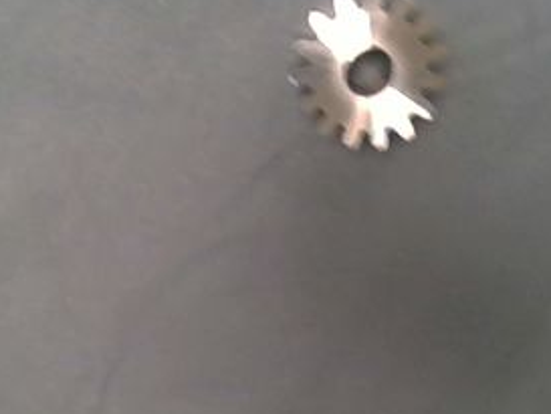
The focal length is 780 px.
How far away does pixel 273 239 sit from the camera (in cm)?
29.9

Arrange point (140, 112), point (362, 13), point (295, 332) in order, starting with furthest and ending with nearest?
point (295, 332)
point (140, 112)
point (362, 13)

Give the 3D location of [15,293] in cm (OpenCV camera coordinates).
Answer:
(-10.4, 3.5, 30.5)

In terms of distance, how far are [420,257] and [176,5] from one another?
0.129 metres

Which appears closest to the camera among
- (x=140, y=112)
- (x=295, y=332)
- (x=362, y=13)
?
(x=362, y=13)

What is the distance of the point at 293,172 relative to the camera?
29.1cm

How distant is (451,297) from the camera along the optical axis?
1.001 feet

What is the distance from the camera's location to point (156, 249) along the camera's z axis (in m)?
0.300

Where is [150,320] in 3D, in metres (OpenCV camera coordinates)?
(-0.051, 0.046, 0.309)

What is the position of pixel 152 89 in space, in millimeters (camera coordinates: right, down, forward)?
(-44, -41, 283)

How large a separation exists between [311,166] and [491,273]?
8.2 centimetres

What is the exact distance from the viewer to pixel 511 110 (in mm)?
283

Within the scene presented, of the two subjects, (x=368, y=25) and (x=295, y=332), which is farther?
(x=295, y=332)

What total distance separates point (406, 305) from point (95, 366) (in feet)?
0.426

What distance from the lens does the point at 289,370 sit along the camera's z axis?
31.5 centimetres

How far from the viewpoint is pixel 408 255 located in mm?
300

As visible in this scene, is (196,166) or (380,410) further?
(380,410)

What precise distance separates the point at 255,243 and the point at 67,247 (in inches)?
2.87

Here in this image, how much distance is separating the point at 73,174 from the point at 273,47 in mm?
87

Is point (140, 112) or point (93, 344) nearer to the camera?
point (140, 112)

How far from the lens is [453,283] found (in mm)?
303

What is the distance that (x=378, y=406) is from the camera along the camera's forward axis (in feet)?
1.050

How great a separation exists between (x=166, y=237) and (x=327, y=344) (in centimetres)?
7.8
